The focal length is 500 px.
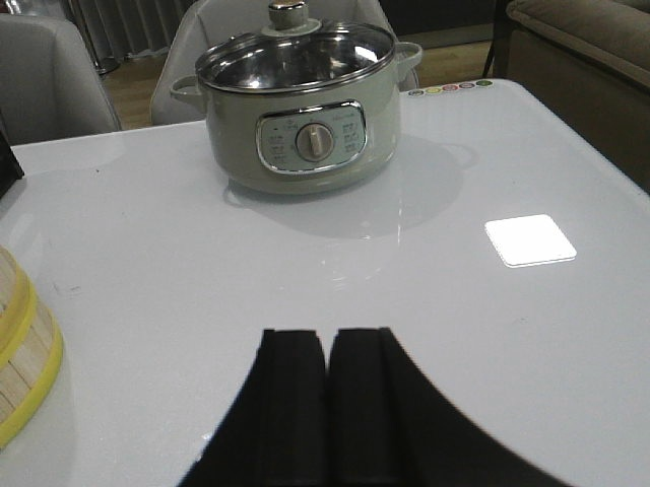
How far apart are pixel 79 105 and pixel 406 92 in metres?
0.548

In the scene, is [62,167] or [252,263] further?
[62,167]

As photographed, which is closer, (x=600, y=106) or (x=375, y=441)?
(x=375, y=441)

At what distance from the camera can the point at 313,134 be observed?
0.522 m

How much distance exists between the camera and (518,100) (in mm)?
754

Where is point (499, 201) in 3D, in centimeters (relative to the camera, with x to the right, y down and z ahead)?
(19.6, -3.4, 55.6)

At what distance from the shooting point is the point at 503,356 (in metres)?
0.388

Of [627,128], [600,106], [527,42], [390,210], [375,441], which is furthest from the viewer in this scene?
[527,42]

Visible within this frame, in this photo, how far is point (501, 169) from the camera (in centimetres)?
60.7

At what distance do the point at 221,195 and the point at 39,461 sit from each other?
1.143ft

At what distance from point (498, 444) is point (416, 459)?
1.3 centimetres

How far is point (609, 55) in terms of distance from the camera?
3.762ft

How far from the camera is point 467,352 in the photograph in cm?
39.4

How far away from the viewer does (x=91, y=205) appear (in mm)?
640

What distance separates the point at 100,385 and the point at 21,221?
0.320 m

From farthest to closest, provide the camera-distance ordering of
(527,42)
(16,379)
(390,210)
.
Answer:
(527,42) > (390,210) > (16,379)

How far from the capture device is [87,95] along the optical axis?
84.0 centimetres

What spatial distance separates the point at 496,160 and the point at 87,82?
66.7 cm

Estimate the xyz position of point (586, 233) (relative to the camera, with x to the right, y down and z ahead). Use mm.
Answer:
(261, 2, 496)

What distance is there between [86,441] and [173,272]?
186 millimetres

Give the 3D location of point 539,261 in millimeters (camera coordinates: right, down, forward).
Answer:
(204, 27, 470)

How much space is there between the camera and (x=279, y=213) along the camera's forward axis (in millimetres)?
581
